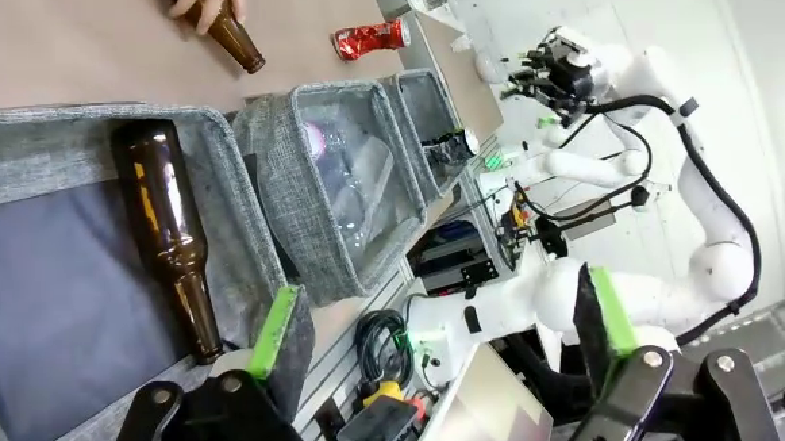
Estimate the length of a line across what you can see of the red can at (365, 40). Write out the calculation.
True span ≈ 12.6 cm
Edges: (336, 47), (409, 32)
Span in the image = √((409 − 336)² + (47 − 32)²) = 75 px
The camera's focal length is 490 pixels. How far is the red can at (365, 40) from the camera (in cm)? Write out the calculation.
Distance from the camera = focal length × true span / span in the image = 490 × 12.6 / 75 = 82.3 cm
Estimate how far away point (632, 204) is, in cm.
201.3
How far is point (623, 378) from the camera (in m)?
0.08
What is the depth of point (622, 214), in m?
3.04
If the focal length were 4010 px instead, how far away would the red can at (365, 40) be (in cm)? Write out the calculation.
Distance from the camera = focal length × true span / span in the image = 4010 × 12.6 / 75 = 673.7 cm
